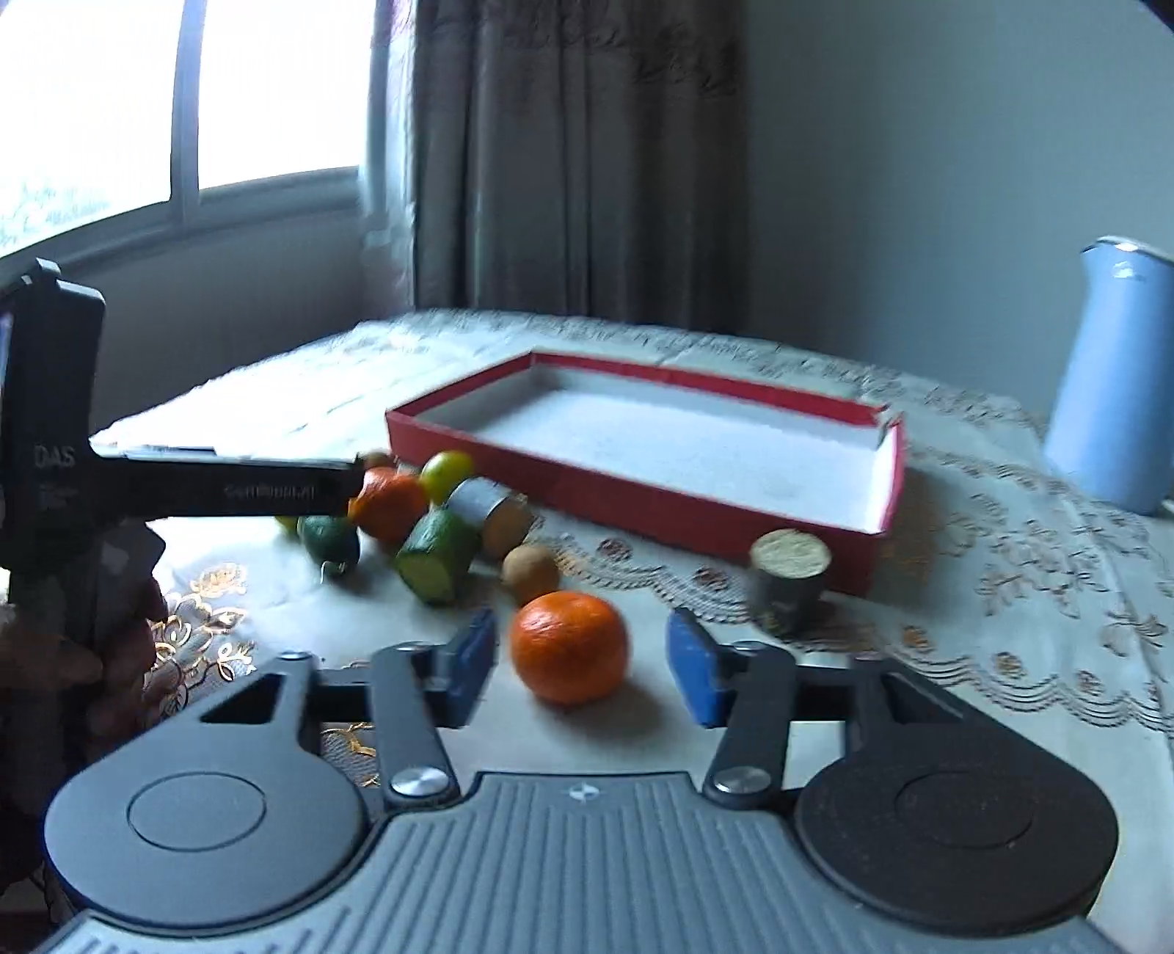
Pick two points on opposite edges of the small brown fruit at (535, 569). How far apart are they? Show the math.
Real span ≈ 2.6 cm
Opposite edges: (502, 585), (556, 559)
Apparent span = √((556 − 502)² + (585 − 559)²) = 60 px
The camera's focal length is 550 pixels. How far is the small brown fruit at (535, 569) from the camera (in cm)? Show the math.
Distance = focal length × real span ÷ apparent span = 550 × 2.6 ÷ 60 = 23.8 cm
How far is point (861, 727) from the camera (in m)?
0.06
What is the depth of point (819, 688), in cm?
8.1
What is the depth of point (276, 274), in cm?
86.8
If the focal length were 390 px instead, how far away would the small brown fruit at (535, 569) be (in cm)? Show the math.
Distance = focal length × real span ÷ apparent span = 390 × 2.6 ÷ 60 = 16.9 cm
